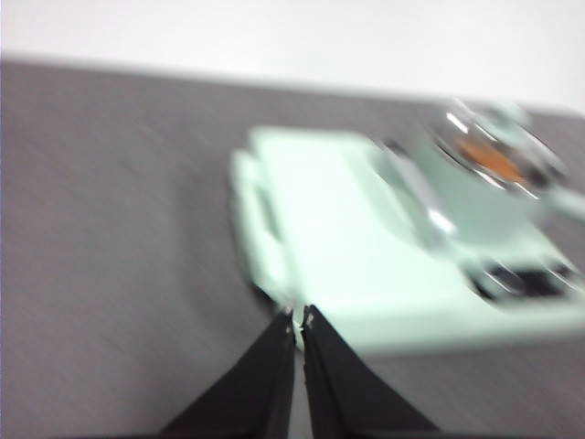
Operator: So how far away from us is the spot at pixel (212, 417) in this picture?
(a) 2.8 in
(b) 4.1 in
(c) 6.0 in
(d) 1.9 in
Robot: a
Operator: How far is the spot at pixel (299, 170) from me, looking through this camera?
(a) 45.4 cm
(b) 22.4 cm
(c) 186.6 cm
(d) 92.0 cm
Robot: a
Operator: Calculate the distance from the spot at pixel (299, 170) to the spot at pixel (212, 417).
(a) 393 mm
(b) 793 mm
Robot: a
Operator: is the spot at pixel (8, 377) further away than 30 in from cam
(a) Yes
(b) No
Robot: b
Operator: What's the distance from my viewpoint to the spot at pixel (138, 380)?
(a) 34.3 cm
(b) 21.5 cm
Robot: a
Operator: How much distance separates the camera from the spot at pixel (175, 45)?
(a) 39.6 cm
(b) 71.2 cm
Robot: b
